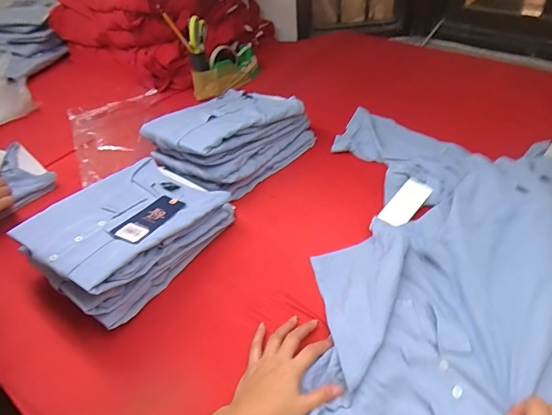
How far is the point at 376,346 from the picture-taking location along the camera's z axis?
1.555ft

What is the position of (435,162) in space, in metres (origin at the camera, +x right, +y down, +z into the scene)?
(0.289, -0.081, 0.694)

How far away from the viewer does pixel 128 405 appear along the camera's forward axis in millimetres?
513

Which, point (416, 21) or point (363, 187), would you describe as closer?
point (363, 187)

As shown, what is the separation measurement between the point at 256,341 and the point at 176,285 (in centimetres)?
16.9

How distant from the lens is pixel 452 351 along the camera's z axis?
0.463m

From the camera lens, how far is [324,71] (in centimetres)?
106.2

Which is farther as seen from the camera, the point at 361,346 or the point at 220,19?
the point at 220,19

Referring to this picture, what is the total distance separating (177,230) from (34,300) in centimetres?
27.8

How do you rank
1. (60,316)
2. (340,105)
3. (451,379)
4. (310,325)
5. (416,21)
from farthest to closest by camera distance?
(416,21)
(340,105)
(60,316)
(310,325)
(451,379)

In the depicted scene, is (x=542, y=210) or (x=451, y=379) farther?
(x=542, y=210)

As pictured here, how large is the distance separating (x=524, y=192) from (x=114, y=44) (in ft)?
3.519

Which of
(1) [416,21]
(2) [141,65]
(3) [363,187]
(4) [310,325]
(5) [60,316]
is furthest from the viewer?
(1) [416,21]

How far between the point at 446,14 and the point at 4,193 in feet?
4.452

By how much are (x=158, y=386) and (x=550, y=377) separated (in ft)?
1.584

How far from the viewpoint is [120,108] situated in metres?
1.045

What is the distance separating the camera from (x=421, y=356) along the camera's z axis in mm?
466

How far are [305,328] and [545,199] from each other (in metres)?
0.408

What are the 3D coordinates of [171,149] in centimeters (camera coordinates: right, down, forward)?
(-19.4, -10.9, 74.0)

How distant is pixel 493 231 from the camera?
1.809 feet

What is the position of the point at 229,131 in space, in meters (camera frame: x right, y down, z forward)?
(-0.081, -0.133, 0.696)

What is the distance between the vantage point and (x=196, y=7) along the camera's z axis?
102.5 centimetres

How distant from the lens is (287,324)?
526 millimetres
